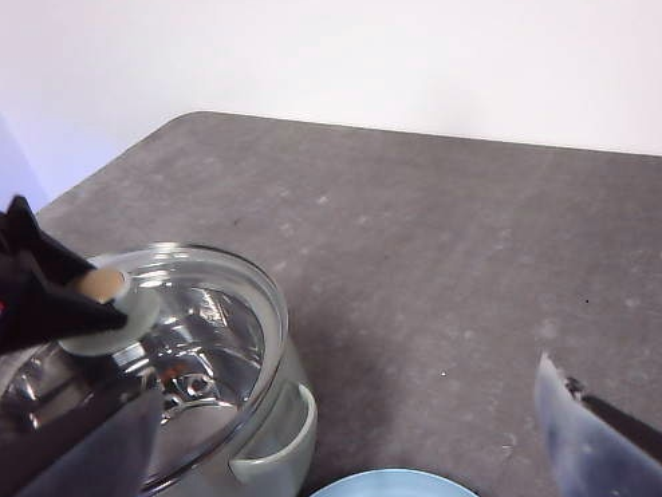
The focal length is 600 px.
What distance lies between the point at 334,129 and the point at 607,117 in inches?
15.91

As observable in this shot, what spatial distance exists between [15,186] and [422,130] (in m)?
1.122

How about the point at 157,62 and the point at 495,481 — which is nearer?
the point at 495,481

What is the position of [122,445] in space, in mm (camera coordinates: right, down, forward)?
(-37, 36, 109)

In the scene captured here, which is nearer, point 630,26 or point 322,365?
point 322,365

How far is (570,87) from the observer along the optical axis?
75.8 cm

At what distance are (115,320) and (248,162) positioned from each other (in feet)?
1.861

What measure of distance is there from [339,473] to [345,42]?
625 millimetres

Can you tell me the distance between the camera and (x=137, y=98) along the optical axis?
1196 mm

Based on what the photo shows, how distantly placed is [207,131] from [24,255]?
70.3 centimetres

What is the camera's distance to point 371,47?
869 mm

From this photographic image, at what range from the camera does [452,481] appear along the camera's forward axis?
1.434ft

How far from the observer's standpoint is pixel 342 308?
64.1cm

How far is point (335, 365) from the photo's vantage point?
1.902 ft

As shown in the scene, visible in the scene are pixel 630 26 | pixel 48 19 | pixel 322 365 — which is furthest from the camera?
pixel 48 19

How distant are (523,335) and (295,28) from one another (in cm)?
58.7

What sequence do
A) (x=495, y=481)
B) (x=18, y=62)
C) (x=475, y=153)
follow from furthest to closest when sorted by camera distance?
(x=18, y=62)
(x=475, y=153)
(x=495, y=481)

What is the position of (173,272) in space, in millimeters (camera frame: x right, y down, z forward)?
(-132, 20, 512)

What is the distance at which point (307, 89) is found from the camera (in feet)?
3.192

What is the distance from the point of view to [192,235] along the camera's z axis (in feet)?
2.637

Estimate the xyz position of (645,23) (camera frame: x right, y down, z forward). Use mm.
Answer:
(349, -250, 672)

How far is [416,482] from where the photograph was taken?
1.474 ft

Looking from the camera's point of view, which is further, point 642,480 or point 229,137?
point 229,137
